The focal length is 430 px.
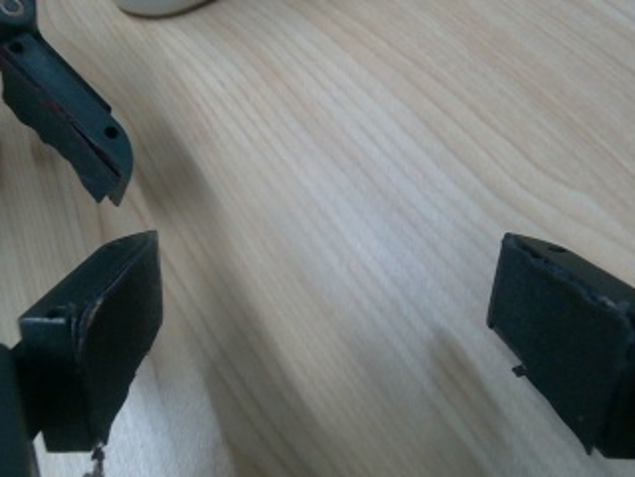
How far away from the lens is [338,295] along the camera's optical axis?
0.413ft

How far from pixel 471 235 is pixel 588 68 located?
0.091 meters

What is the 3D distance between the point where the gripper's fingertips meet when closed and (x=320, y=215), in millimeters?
30

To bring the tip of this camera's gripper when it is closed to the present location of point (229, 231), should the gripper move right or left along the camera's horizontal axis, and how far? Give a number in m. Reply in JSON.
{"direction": "left", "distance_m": 0.028}

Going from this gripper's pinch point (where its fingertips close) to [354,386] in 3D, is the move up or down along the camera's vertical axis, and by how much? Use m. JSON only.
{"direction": "down", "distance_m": 0.032}

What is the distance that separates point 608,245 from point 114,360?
13.6 cm

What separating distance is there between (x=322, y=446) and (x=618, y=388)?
65 mm

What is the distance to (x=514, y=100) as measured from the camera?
162 millimetres

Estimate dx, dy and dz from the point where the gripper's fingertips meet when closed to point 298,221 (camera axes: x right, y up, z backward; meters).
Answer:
(-0.006, 0.012, -0.025)

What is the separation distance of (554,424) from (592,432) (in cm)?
4.5

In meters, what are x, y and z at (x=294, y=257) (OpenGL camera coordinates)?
(-0.007, -0.006, -0.132)

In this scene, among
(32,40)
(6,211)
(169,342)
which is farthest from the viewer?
(6,211)

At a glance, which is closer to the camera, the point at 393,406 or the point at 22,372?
the point at 22,372

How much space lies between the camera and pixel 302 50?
0.179 m

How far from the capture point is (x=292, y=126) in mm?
158

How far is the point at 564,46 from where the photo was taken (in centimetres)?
17.6

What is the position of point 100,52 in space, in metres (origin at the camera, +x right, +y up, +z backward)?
(-0.096, 0.082, -0.182)

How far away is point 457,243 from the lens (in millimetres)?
134

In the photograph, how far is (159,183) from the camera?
0.146 m

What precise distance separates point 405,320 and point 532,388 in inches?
1.36

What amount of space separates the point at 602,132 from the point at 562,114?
0.045ft

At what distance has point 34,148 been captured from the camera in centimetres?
15.5

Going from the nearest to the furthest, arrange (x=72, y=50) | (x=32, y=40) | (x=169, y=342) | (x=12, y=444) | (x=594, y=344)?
(x=12, y=444) → (x=594, y=344) → (x=32, y=40) → (x=169, y=342) → (x=72, y=50)

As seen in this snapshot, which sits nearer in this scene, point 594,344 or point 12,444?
point 12,444

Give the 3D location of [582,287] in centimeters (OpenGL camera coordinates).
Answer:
(4.2, -0.8, -7.3)

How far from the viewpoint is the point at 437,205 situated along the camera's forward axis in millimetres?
140

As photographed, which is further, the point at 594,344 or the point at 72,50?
the point at 72,50
